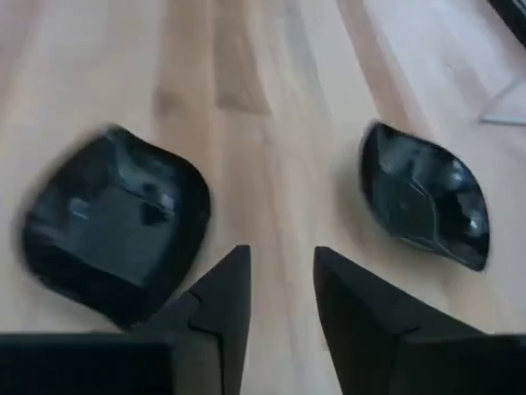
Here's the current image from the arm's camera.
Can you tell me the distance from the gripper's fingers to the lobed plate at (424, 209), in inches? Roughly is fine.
6 in
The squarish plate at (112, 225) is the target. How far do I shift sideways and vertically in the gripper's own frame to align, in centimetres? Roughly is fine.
Left: 8 cm, down: 2 cm
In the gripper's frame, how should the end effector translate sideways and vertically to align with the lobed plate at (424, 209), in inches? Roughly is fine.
Right: 4 in, down: 1 in
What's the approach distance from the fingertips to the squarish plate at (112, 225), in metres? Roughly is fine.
0.07 m
